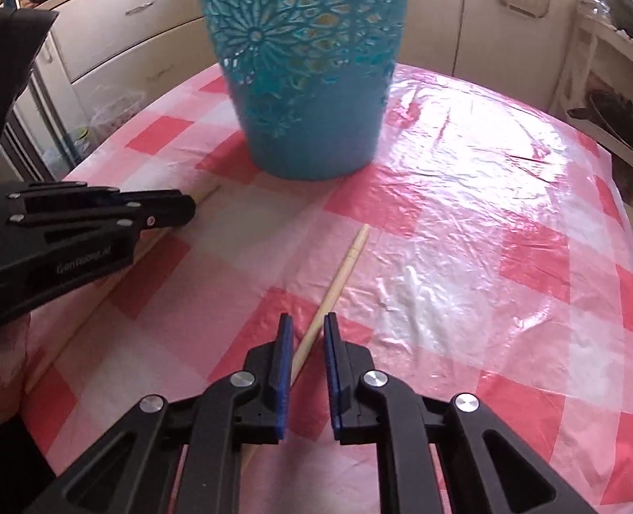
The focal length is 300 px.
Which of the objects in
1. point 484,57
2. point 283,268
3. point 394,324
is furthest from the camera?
point 484,57

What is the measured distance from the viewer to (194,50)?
1054 mm

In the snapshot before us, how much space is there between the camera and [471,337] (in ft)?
0.40

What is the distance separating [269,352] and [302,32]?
0.437 ft

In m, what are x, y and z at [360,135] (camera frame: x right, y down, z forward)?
(0.027, -0.074, 0.167)

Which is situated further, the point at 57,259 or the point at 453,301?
the point at 453,301

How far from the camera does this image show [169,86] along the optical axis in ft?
3.47

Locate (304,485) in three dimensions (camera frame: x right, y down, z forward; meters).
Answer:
(-0.004, 0.090, 0.090)

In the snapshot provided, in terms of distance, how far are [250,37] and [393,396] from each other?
0.15 m

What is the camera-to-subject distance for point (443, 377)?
113mm

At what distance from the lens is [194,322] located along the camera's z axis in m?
0.13

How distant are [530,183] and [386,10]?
0.17m

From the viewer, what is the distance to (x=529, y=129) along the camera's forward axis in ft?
0.73

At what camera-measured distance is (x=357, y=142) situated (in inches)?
6.73

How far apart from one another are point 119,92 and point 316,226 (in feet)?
3.69

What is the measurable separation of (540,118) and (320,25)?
0.30 meters

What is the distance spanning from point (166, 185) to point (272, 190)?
86mm

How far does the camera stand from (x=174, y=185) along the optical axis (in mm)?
194

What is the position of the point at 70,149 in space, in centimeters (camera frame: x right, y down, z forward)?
(-66.8, -28.9, 54.9)

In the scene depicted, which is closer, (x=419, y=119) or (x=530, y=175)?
(x=530, y=175)

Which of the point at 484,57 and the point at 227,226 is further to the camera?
the point at 484,57

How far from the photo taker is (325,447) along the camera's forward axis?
0.10 m

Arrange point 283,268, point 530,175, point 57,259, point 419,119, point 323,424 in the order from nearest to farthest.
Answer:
point 57,259 → point 323,424 → point 283,268 → point 530,175 → point 419,119
